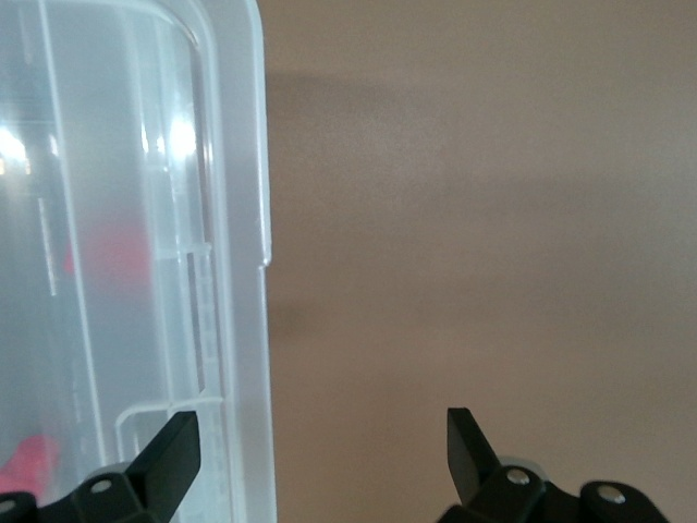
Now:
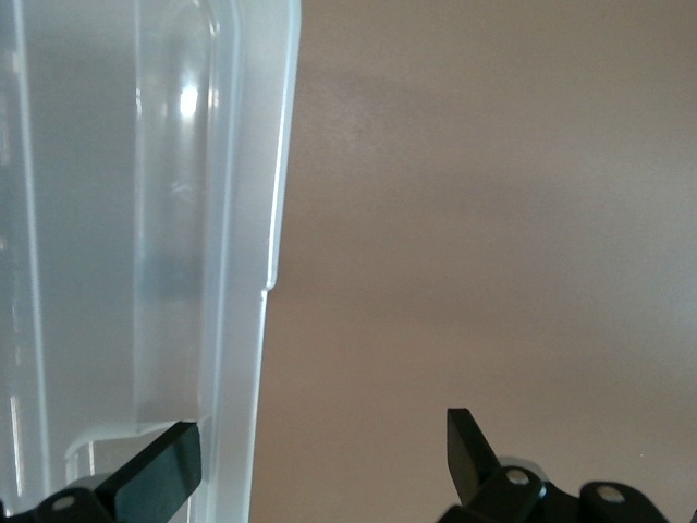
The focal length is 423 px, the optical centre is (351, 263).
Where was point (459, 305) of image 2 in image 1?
[649, 264]
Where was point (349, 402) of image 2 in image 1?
[561, 366]
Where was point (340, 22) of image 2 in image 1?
[530, 35]
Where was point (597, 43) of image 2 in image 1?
out of view
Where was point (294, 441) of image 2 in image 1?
[517, 407]
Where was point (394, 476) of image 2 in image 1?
[606, 438]
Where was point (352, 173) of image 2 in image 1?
[549, 158]
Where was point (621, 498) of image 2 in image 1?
on the gripper
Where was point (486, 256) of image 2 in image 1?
[669, 215]
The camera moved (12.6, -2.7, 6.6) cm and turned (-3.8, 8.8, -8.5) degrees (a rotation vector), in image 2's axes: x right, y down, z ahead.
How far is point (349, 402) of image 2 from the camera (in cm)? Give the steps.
Same point in image 1: (561, 366)
Lens distortion: small
Corrected for the turn = (561, 366) rotated by (3.8, -8.8, 8.5) degrees = (469, 355)
Disparity in x = 469 - 349 = 120 px
Pixels from centre = 469 - 351 = 118 px
Depth = (focal length · move right - pixels from centre · move ahead) / disparity = (423 · 12.6 - 118 · 6.6) / 120 = (5329.8 - 778.8) / 120 = 4551 / 120 = 37.9 cm
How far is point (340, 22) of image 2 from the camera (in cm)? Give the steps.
Same point in image 1: (530, 35)
Lens distortion: small
Corrected for the turn = (530, 35) rotated by (3.8, -8.8, 8.5) degrees = (495, 36)
Disparity in x = 495 - 340 = 155 px
Pixels from centre = 495 - 351 = 144 px
Depth = (focal length · move right - pixels from centre · move ahead) / disparity = (423 · 12.6 - 144 · 6.6) / 155 = (5329.8 - 950.4) / 155 = 4379.4 / 155 = 28.3 cm
